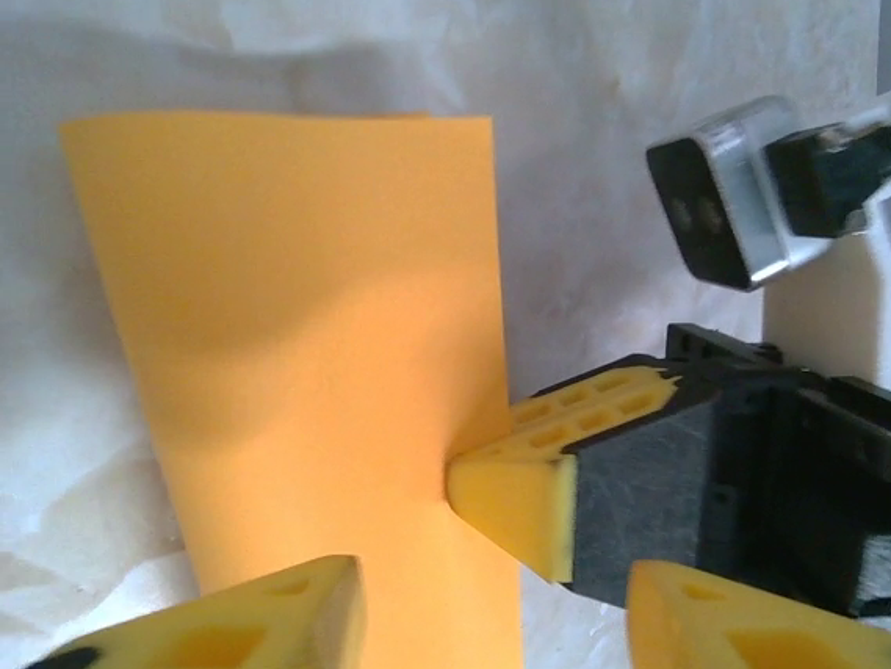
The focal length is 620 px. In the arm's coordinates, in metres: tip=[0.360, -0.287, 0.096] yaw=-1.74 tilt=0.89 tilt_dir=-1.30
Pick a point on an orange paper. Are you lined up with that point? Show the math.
Orange paper: at (301, 265)
Where the gripper would land, going straight down: (289, 497)
Error right in the picture ~ 0.002 m
Error up in the picture ~ 0.050 m
Picture right, in the arm's axes = (cos(yaw), sin(yaw)) = (cos(-1.74), sin(-1.74)) = (-0.168, -0.986)
Picture up, in the arm's axes = (-sin(yaw), cos(yaw)) = (0.986, -0.168)
Move = error right * picture right + error up * picture up = 0.002 * (-0.168, -0.986) + 0.050 * (0.986, -0.168) = (0.049, -0.010) m
New position = tip + move = (0.360, -0.287) + (0.049, -0.010) = (0.409, -0.297) m
Distance to move = sqrt(0.049**2 + (-0.010)**2) = 0.050 m
Lined up (within 0.02 m)? 0.050 >= 0.02, so no
